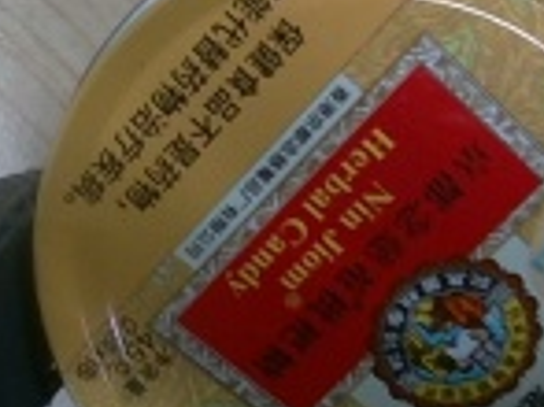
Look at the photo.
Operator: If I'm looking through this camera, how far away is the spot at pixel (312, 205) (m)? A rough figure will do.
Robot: 0.07 m
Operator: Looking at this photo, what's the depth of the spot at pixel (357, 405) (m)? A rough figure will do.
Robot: 0.09 m
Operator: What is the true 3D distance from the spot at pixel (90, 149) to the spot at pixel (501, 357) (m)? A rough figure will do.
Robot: 0.05 m
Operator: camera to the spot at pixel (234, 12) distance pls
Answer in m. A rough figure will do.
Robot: 0.06 m
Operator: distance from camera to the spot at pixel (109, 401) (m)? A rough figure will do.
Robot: 0.08 m
